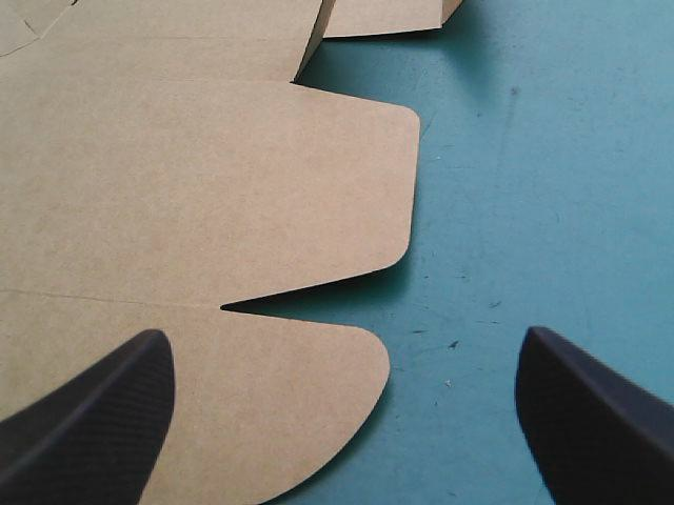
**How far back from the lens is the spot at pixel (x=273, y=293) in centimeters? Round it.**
Approx. 29 centimetres

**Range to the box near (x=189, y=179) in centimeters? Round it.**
Approx. 35 centimetres

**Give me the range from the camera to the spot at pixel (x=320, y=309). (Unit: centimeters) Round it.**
Approx. 28 centimetres

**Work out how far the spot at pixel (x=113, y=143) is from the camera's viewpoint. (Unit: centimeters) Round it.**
Approx. 38 centimetres

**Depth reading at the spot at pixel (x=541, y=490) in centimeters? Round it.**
Approx. 22 centimetres

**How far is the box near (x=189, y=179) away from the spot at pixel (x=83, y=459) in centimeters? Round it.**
Approx. 29 centimetres

